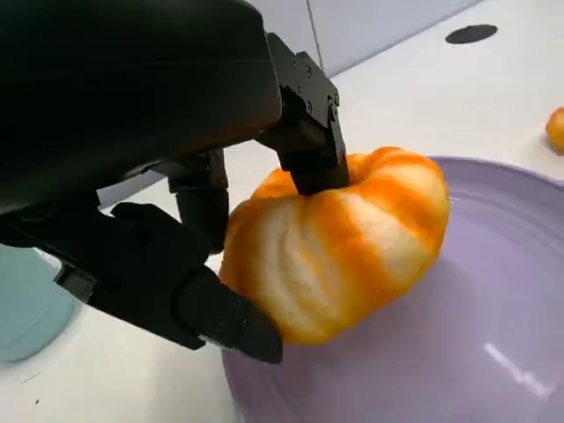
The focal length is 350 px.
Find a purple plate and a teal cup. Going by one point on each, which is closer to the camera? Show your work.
Purple plate: pixel (476, 353), depth ≈ 15.7 cm
Teal cup: pixel (26, 300), depth ≈ 23.3 cm
Compare the depths: 15.7 < 23.3
Answer: purple plate
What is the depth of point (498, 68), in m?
0.34
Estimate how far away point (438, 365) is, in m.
0.16
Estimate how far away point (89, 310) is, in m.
0.26
